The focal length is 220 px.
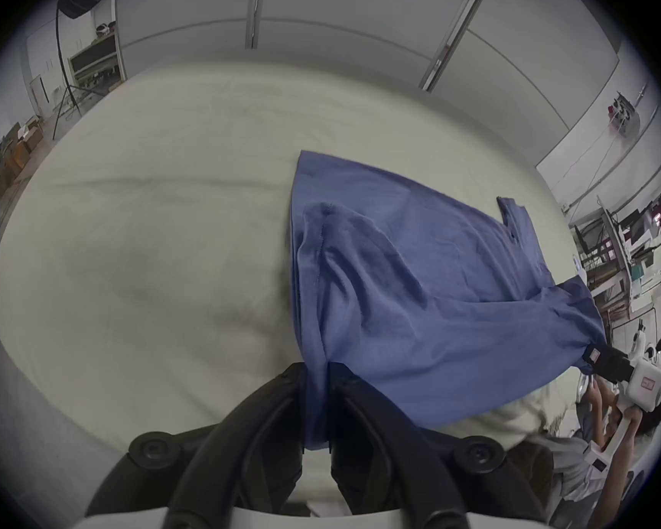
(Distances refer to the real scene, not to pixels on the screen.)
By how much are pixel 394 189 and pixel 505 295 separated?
21.3 centimetres

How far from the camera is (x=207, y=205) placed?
221 mm

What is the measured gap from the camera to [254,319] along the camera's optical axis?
0.189 meters

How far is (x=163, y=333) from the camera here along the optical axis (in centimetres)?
15.9

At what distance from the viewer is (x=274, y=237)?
0.227 meters

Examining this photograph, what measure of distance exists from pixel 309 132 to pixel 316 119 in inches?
2.05

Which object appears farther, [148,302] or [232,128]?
[232,128]

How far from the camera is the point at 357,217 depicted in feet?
0.668

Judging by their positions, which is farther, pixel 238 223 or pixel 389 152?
pixel 389 152

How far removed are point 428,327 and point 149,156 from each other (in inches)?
16.97

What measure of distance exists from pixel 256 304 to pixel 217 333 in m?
0.047

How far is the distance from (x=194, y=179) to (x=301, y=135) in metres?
0.177

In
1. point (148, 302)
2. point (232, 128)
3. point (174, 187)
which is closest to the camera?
point (148, 302)

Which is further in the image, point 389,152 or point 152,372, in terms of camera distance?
point 389,152

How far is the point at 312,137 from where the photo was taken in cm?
30.9

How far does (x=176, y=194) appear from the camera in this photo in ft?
0.706

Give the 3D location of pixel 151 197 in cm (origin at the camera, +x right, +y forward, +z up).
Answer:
(-22.5, 20.5, 8.8)

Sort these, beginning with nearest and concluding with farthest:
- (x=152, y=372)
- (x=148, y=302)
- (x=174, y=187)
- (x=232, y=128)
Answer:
1. (x=152, y=372)
2. (x=148, y=302)
3. (x=174, y=187)
4. (x=232, y=128)

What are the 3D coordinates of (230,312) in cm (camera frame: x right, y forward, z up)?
(-9.4, 18.5, -4.5)

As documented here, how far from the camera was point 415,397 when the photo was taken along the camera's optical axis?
15.3 centimetres

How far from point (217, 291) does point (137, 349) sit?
4.21 inches

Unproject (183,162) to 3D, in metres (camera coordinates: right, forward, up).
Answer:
(-0.203, 0.235, 0.145)

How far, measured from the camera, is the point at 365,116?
0.385 metres
